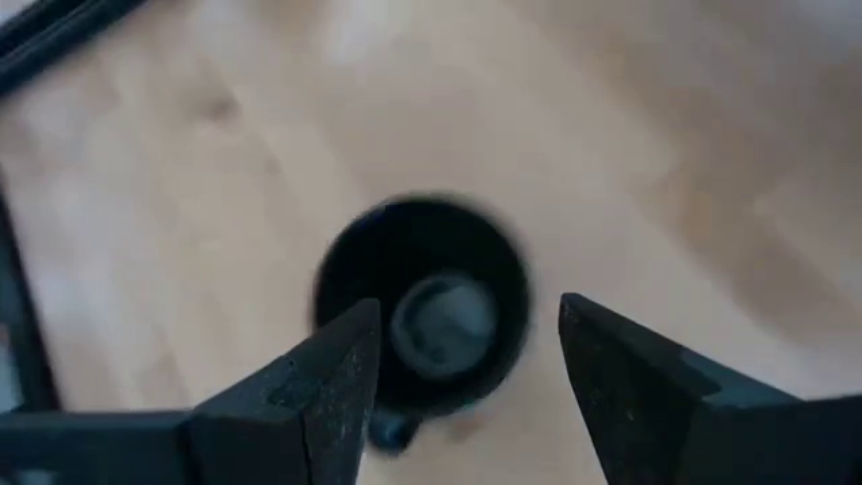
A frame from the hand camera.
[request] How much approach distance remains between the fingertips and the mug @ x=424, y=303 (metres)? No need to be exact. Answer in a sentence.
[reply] Counting only the direction the gripper points, the mug @ x=424, y=303 is ahead of the jaw tips by 0.17 m.
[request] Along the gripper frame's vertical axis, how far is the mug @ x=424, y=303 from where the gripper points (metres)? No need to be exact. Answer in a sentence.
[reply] The up/down offset of the mug @ x=424, y=303 from the tool axis, in gripper coordinates, is 0.09 m down.
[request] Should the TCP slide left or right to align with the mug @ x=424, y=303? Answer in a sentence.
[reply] To grasp the mug @ x=424, y=303, the jaws have to slide left.
